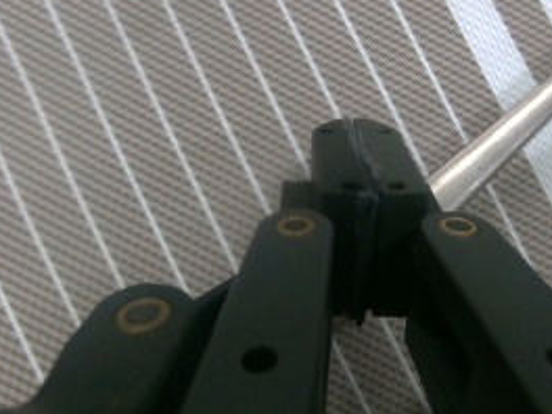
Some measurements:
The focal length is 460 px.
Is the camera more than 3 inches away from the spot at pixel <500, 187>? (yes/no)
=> yes
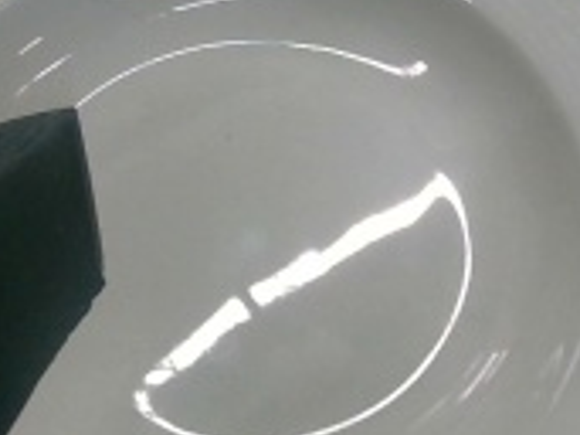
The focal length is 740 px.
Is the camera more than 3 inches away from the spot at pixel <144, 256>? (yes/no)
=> yes
